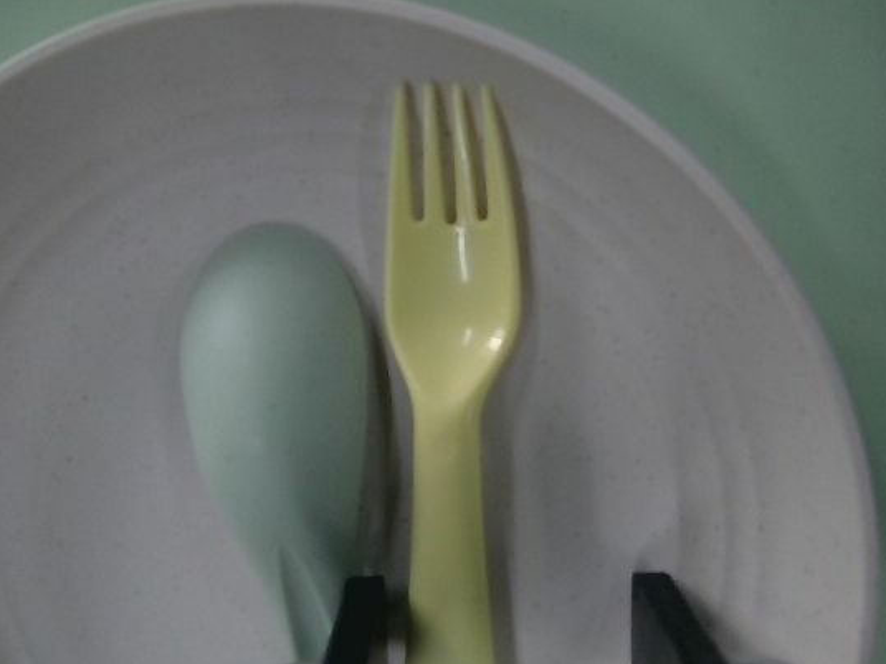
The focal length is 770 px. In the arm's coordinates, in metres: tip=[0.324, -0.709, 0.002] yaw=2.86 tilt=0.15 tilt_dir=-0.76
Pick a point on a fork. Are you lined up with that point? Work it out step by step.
Fork: pixel (453, 308)
Where the gripper would land: (508, 618)
Offset right in the picture ≈ -0.007 m
Offset up in the picture ≈ 0.065 m
Picture right, in the arm's axes = (cos(yaw), sin(yaw)) = (cos(2.86), sin(2.86)) = (-0.961, 0.278)
Picture up, in the arm's axes = (-sin(yaw), cos(yaw)) = (-0.278, -0.961)
Move = offset right × picture right + offset up × picture up = -0.007 × (-0.961, 0.278) + 0.065 × (-0.278, -0.961) = (-0.011, -0.064) m
Target = tip + move = (0.324, -0.709) + (-0.011, -0.064) = (0.313, -0.773) m
Distance to move = √((-0.011)² + (-0.064)²) = 0.065 m
Lined up (within 0.02 m)? 0.065 ≥ 0.02, so no
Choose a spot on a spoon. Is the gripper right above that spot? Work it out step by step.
Spoon: pixel (276, 392)
Where the gripper would land: (508, 618)
Offset right in the picture ≈ -0.038 m
Offset up in the picture ≈ 0.050 m
Picture right, in the arm's axes = (cos(yaw), sin(yaw)) = (cos(2.86), sin(2.86)) = (-0.961, 0.278)
Picture up, in the arm's axes = (-sin(yaw), cos(yaw)) = (-0.278, -0.961)
Move = offset right × picture right + offset up × picture up = -0.038 × (-0.961, 0.278) + 0.050 × (-0.278, -0.961) = (0.023, -0.059) m
Target = tip + move = (0.324, -0.709) + (0.023, -0.059) = (0.347, -0.768) m
Distance to move = √(0.023² + (-0.059)²) = 0.063 m
Lined up (within 0.02 m)? 0.063 ≥ 0.02, so no
